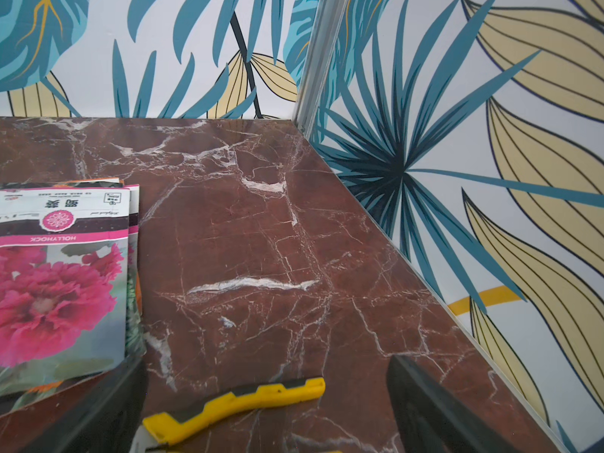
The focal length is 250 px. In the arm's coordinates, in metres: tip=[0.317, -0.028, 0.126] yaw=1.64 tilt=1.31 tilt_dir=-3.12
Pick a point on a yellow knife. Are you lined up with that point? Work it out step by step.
Yellow knife: pixel (236, 404)
Going straight down, the gripper lands at: (240, 437)
Error right in the picture: about -0.005 m
Error up in the picture: about 0.014 m
Picture right, in the arm's axes = (cos(yaw), sin(yaw)) = (cos(1.64), sin(1.64)) = (-0.069, 0.998)
Picture up, in the arm's axes = (-sin(yaw), cos(yaw)) = (-0.998, -0.069)
Move = error right * picture right + error up * picture up = -0.005 * (-0.069, 0.998) + 0.014 * (-0.998, -0.069) = (-0.014, -0.006) m
Target = tip + move = (0.317, -0.028) + (-0.014, -0.006) = (0.303, -0.034) m
Length of the move = sqrt((-0.014)^2 + (-0.006)^2) = 0.015 m
Lined up (within 0.02 m)? 0.015 < 0.02, so yes
